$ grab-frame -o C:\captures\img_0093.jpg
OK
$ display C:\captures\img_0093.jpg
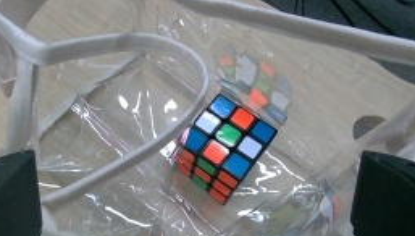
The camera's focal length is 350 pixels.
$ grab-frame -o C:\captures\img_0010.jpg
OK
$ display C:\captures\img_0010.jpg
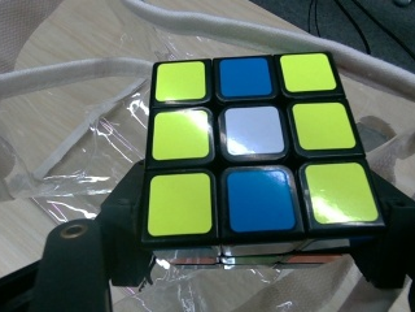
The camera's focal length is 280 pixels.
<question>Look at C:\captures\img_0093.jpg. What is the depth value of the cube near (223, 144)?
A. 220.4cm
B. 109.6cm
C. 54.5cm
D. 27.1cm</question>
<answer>D</answer>
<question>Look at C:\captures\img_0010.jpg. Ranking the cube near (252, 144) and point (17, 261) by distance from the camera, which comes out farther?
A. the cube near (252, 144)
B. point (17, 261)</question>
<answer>B</answer>
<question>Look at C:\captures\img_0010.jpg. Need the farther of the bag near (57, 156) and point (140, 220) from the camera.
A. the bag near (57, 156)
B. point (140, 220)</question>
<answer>A</answer>
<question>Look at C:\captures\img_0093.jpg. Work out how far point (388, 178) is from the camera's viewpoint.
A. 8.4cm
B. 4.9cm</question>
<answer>A</answer>
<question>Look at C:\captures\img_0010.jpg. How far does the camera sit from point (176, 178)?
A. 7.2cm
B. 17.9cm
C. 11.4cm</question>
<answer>A</answer>
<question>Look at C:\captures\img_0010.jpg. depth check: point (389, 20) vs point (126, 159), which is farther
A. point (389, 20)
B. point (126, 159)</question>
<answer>A</answer>
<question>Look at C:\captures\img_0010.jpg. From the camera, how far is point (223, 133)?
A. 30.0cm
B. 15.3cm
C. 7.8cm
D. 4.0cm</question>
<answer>C</answer>
